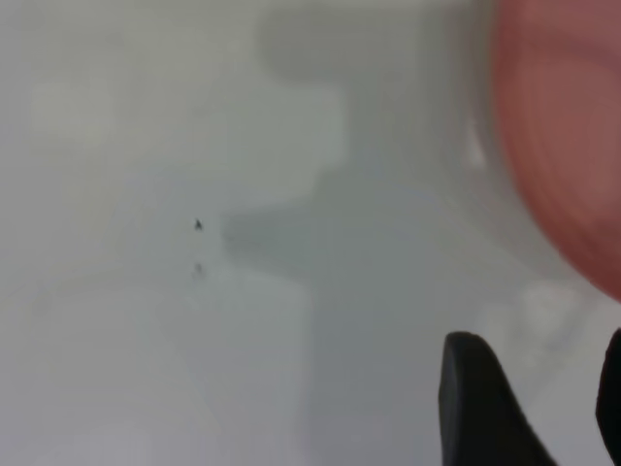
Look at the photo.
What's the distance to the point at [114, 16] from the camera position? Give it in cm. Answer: Its depth is about 24.7 centimeters.
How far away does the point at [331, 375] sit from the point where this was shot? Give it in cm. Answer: Roughly 27.4 centimeters.
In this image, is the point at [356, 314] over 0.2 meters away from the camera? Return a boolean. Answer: True
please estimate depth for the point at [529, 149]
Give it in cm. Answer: I'd say 23.9 centimeters.
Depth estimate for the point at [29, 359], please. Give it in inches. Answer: 11.4 inches.
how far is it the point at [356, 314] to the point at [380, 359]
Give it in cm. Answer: roughly 2.4 centimeters
